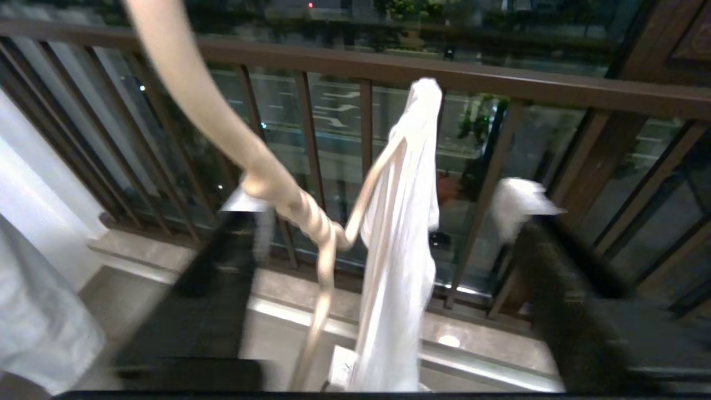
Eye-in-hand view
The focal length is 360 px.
(1) The point at (254, 24) or the point at (490, 320): which one is farther away from the camera? Tell me briefly.
Solution: The point at (490, 320), it's more distant.
(2) Let me check the distance from the point at (254, 24) to the point at (592, 65). No need to be exact. Tell me briefly.
Solution: roughly 22 inches
(3) At what distance from the camera does the point at (677, 252) appear? No need to be exact. Tell me briefly.
Solution: Estimated at 28 inches.
(4) Which is closer to the camera if you compare the point at (592, 65) and the point at (28, 354)? Tell me briefly.
Solution: It's the point at (592, 65).
(5) What's the camera's distance to the point at (569, 138)? No need to be exact. Tell me briefly.
Solution: 25 inches, roughly.
(6) Depth reading at the point at (660, 153)? No need to be exact. Tell me briefly.
Solution: I'd estimate 23 inches.
